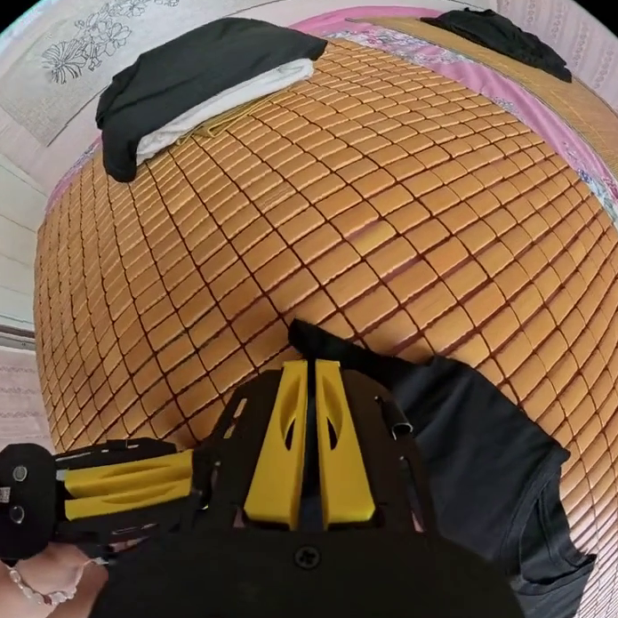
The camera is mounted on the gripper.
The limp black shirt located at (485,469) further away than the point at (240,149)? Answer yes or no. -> no
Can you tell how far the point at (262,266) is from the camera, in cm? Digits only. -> 21.9
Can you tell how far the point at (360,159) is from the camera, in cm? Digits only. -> 23.9
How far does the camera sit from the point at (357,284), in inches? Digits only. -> 7.8
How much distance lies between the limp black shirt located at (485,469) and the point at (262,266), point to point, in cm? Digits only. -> 24.8
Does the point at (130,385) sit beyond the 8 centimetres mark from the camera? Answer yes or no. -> yes
